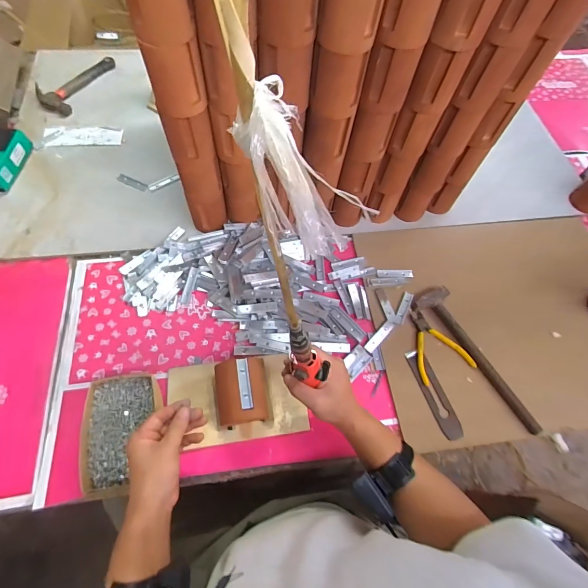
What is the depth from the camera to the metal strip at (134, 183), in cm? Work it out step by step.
Edges: (117, 177), (147, 189)
Real span parallel to the image plane ≈ 8.1 cm
Span in pixels = √((147 − 117)² + (189 − 177)²) = 32 px
Focal length ≈ 340 px
Depth = focal length × real span ÷ span in pixels = 340 × 8.1 ÷ 32 = 86.1 cm
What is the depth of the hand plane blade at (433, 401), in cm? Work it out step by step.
Edges: (412, 351), (457, 440)
Real span parallel to the image plane ≈ 18.7 cm
Span in pixels = √((457 − 412)² + (440 − 351)²) = 100 px
Depth = focal length × real span ÷ span in pixels = 340 × 18.7 ÷ 100 = 63.6 cm
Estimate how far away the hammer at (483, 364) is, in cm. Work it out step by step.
Edges: (414, 295), (543, 432)
Real span parallel to the image plane ≈ 37.4 cm
Span in pixels = √((543 − 414)² + (432 − 295)²) = 188 px
Depth = focal length × real span ÷ span in pixels = 340 × 37.4 ÷ 188 = 67.6 cm
